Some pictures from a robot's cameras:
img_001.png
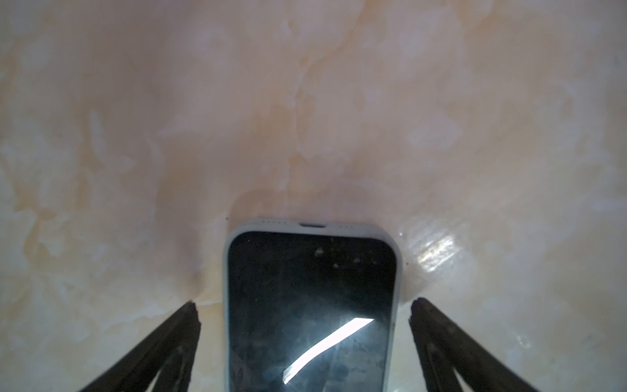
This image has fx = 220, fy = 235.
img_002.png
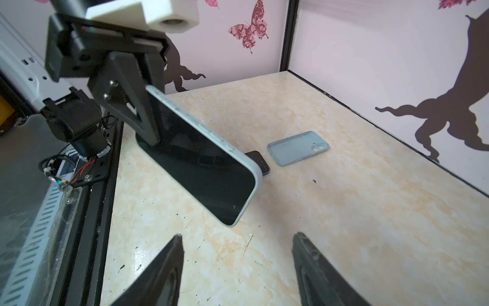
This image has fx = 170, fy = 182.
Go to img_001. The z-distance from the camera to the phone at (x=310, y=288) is 9.5 centimeters.
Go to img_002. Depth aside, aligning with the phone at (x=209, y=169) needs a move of 2.3 centimeters to the left and 0.0 centimeters up.
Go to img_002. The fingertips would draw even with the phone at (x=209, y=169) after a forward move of 6.6 centimeters.
